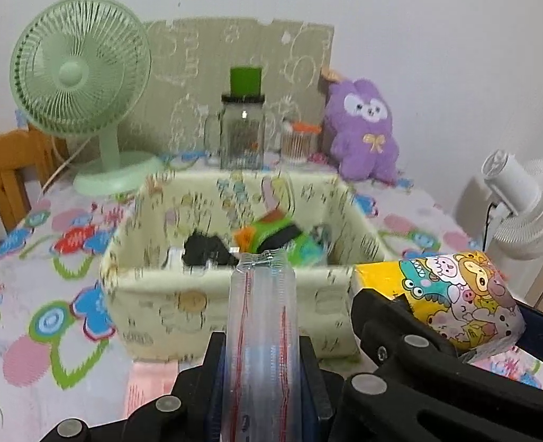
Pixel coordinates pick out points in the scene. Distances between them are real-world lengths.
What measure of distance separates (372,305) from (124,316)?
0.530 feet

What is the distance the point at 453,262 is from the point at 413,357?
8.1 centimetres

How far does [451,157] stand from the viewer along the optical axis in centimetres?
76.0

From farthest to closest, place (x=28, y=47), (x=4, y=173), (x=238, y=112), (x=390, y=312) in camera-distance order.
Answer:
(x=4, y=173) → (x=238, y=112) → (x=28, y=47) → (x=390, y=312)

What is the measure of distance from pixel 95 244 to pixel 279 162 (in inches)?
14.90

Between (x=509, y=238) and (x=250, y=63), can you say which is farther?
(x=509, y=238)

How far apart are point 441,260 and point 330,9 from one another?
614 mm

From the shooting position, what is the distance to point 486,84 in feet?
2.170

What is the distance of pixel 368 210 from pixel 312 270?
316 millimetres

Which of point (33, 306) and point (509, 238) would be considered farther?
point (509, 238)

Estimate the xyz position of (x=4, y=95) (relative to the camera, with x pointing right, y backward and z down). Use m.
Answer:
(-0.579, -0.500, -0.303)

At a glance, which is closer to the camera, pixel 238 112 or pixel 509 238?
pixel 238 112

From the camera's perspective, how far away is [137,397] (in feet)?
0.644

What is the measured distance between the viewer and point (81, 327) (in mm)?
257

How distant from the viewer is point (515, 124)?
727 mm

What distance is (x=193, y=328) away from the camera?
210 millimetres

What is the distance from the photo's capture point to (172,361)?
0.230 meters

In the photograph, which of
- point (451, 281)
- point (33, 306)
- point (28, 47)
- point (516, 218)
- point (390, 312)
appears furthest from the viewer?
point (516, 218)

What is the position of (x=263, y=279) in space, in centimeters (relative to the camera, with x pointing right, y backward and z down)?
(-0.3, -11.8, 2.1)

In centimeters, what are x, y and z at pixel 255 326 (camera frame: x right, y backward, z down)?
(-0.5, -10.2, 3.4)

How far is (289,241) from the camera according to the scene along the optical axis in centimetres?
27.8

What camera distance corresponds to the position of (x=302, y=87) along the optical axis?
63.5 cm

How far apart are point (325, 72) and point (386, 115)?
0.484 feet
